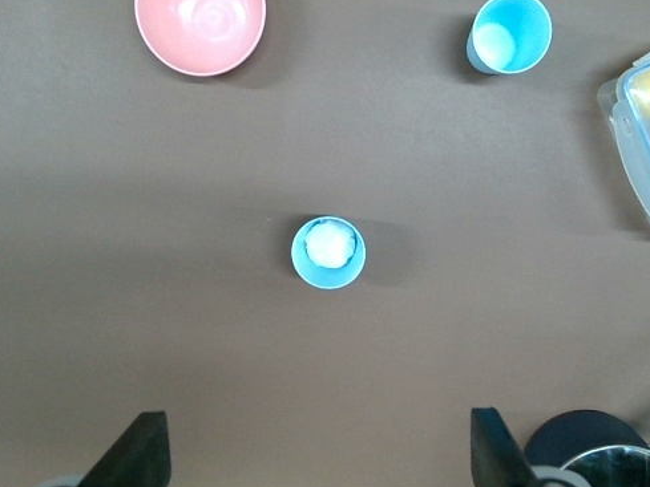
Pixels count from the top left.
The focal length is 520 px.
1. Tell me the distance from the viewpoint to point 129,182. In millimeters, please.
From where the picture was taken, point 129,182 is about 611 millimeters away.
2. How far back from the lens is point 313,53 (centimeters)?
Measured from the camera, point 313,53 is 56.5 centimeters away.
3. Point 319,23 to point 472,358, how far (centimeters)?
Straight-line distance, point 319,23 to point 472,358: 43.3 centimeters.
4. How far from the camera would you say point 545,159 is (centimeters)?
The camera sees point 545,159 at a depth of 57.0 centimeters.
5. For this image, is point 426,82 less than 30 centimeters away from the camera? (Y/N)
N
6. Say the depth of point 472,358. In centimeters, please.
The depth of point 472,358 is 62.6 centimeters.
